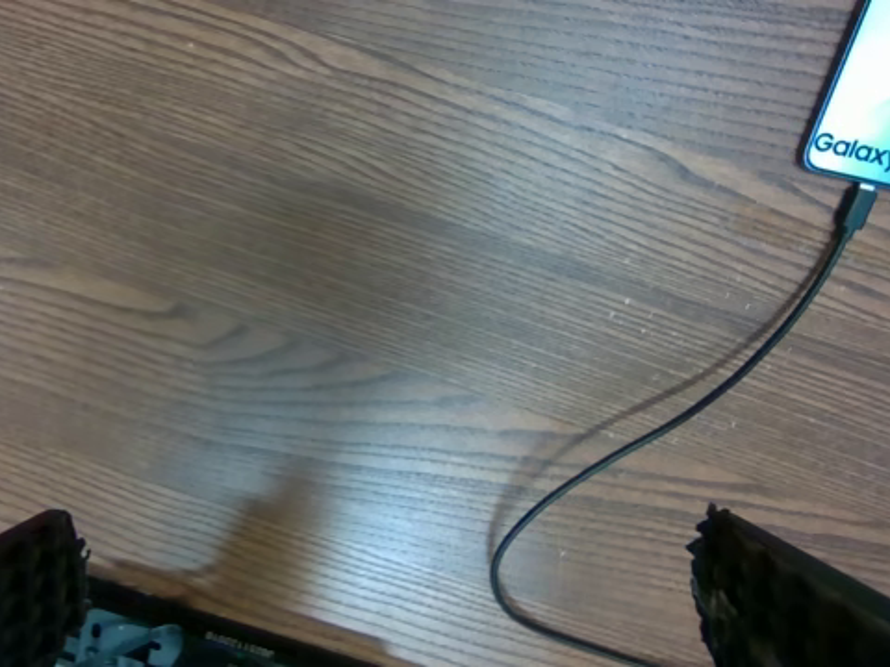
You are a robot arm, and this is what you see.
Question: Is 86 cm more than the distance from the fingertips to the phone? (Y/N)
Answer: Y

